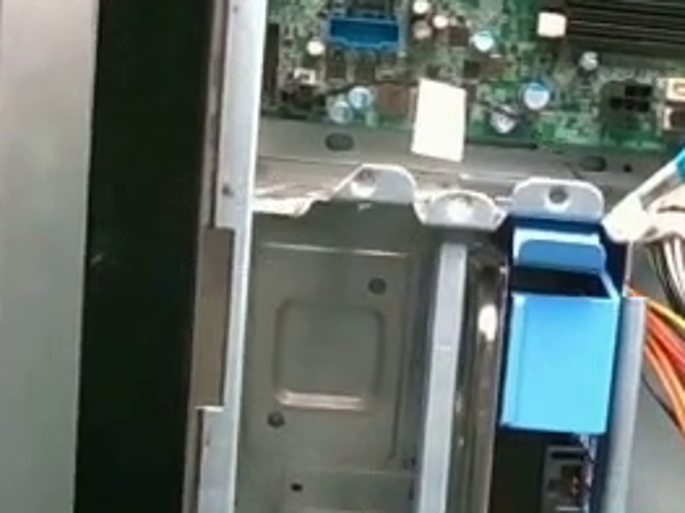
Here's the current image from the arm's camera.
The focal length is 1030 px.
Depth to pixel (584, 389), please.
Somewhere near 19.6 cm.
Depth reading at pixel (287, 53)?
It's 33.2 cm away.
How far is pixel (655, 415) away from pixel (222, 113)?
Around 22.7 cm.
Pixel (71, 259) from pixel (287, 53), distance?
It's about 10.3 cm.
Which one is more distant from the lens: pixel (71, 259) or pixel (222, 113)?
Pixel (71, 259) is the more distant one.
camera to pixel (655, 415) distance pls
Pixel (655, 415) sits about 35.1 cm away.
Estimate the camera's range to pixel (545, 24).
That's 30.6 cm.
Pixel (522, 14) — depth?
32.7 cm, roughly.
